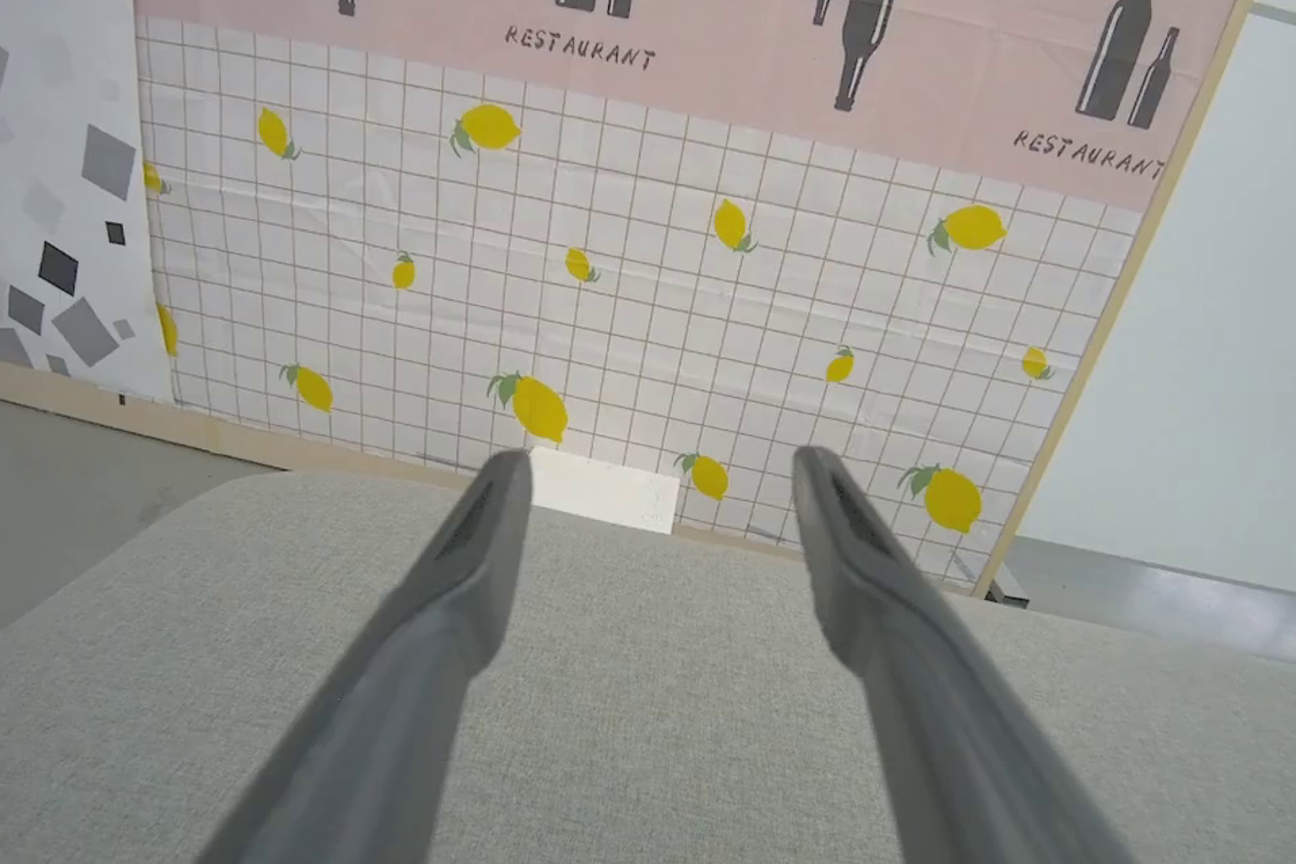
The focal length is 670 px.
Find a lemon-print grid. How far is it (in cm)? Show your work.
Pixel: (681, 350)
Edges: (160, 199), (1060, 402)
Apparent size = √((1060 − 160)² + (402 − 199)²) = 923 px
Real size ≈ 120.4 cm
Depth = focal length × real size / apparent size = 670 × 120.4 / 923 = 87.4 cm
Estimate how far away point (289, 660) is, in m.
0.28
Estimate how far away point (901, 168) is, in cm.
75.2
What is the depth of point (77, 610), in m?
0.30
